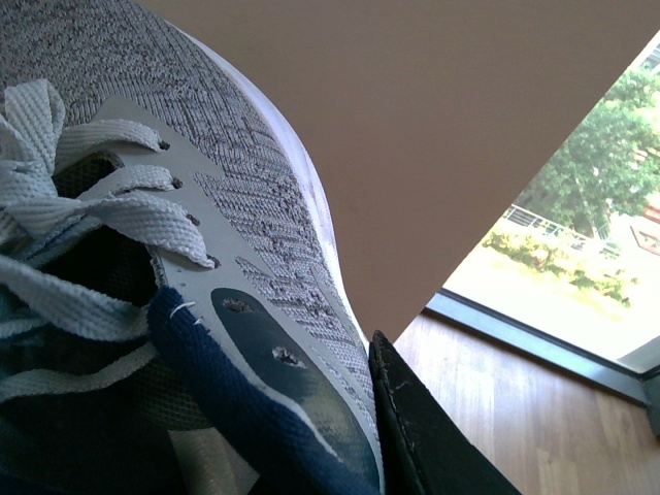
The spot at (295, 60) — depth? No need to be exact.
about 461 mm
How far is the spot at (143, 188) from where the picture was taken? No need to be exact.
about 83 mm
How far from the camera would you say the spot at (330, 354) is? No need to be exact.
about 76 mm
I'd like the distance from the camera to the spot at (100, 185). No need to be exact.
about 81 mm
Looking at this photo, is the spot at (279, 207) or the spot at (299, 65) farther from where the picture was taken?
the spot at (299, 65)
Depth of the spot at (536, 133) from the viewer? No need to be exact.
about 452 mm
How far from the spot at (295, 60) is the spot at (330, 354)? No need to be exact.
about 453 mm
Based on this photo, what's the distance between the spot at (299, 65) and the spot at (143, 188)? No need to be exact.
about 431 mm
